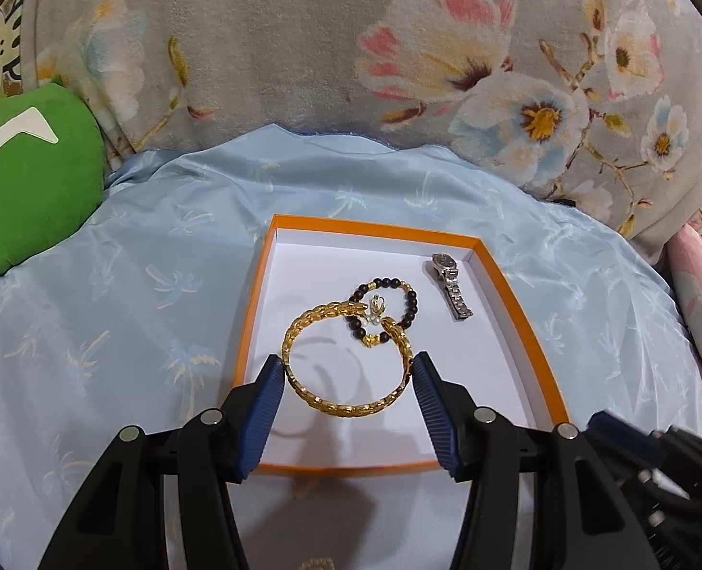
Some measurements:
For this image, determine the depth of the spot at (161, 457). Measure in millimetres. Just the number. 60
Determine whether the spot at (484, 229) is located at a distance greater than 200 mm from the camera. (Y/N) Y
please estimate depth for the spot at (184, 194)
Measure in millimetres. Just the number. 275
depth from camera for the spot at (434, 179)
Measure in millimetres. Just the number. 300
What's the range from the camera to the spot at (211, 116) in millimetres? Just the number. 299
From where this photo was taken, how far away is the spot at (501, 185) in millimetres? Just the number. 324
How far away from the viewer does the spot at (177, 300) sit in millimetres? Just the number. 195
